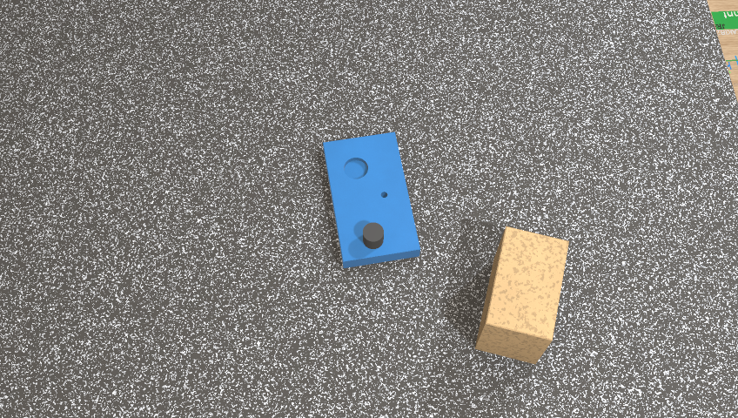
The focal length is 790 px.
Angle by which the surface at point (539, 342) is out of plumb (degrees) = 0
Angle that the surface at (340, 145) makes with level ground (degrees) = 0
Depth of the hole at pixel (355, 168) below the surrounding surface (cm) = 0.5
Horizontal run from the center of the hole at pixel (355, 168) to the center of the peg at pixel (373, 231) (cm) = 6.7
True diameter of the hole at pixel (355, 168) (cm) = 2.0
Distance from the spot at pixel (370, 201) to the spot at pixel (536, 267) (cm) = 15.1
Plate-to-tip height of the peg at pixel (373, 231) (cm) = 1.5
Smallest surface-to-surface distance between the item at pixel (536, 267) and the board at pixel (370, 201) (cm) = 5.9
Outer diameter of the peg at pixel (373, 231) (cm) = 1.7
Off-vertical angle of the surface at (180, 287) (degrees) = 90
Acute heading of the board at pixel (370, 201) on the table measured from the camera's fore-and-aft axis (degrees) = 10
